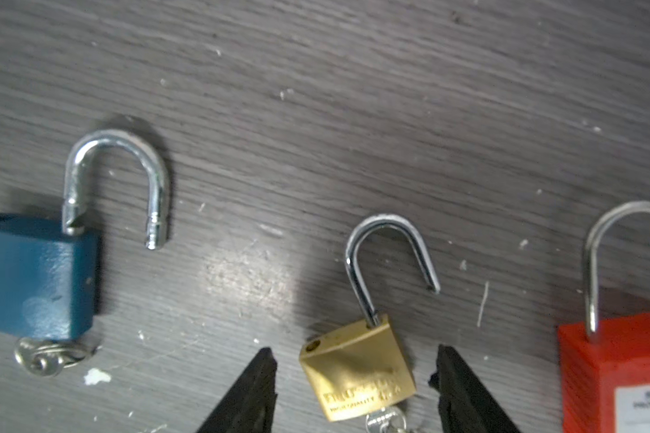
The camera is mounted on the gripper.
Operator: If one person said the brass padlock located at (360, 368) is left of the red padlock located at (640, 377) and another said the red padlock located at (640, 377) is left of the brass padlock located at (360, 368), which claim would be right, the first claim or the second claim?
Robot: The first claim.
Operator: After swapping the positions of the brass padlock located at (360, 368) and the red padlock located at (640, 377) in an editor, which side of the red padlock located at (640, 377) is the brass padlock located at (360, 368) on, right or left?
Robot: Right.
